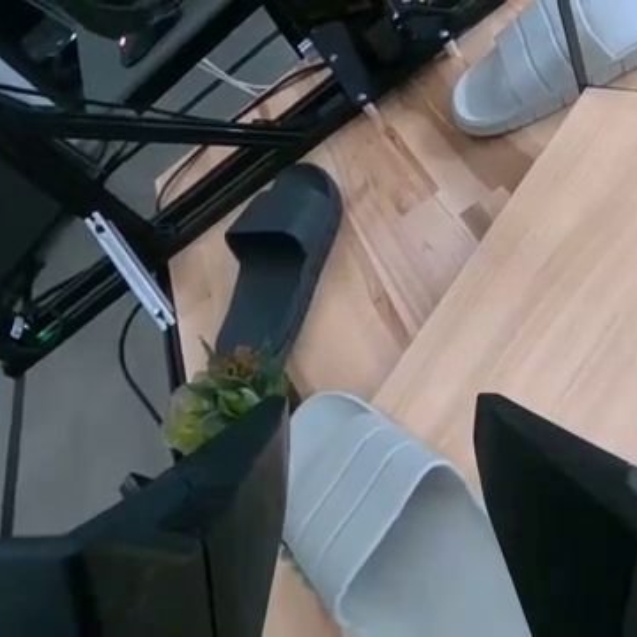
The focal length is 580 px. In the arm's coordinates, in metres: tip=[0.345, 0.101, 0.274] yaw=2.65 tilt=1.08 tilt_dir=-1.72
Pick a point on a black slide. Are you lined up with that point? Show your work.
Black slide: at (282, 232)
Going straight down, the gripper lands at: (629, 604)
Error right in the image: about -0.204 m
Error up in the image: about 0.328 m
Image right, in the arm's axes = (cos(yaw), sin(yaw)) = (cos(2.65), sin(2.65)) = (-0.882, 0.472)
Image up, in the arm's axes = (-sin(yaw), cos(yaw)) = (-0.472, -0.882)
Move = error right * image right + error up * image up = -0.204 * (-0.882, 0.472) + 0.328 * (-0.472, -0.882) = (0.025, -0.386) m
Target = tip + move = (0.345, 0.101) + (0.025, -0.386) = (0.370, -0.285) m
Distance to move = sqrt(0.025^2 + (-0.386)^2) = 0.387 m
Lined up (within 0.02 m)? 0.387 >= 0.02, so no
